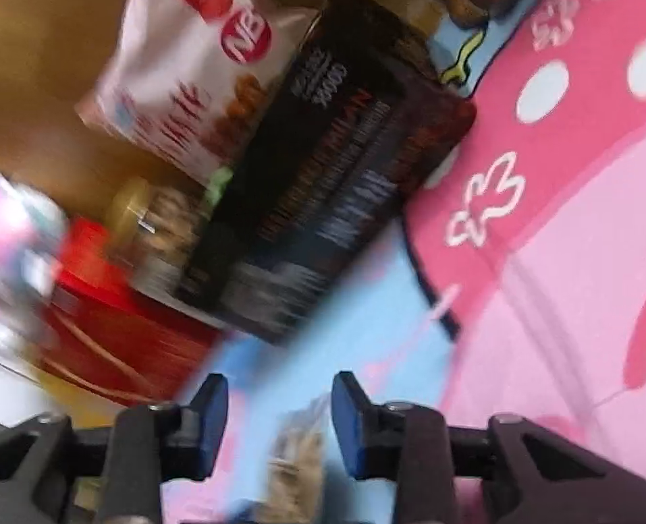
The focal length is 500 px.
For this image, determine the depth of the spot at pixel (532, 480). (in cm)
~6.6 cm.

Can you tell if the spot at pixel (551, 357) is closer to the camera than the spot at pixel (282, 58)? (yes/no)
Yes.

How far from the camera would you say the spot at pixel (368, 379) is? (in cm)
~20.7 cm.

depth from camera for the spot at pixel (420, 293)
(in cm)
~20.0 cm.

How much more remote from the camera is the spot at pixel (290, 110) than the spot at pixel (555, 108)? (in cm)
~6.5 cm.

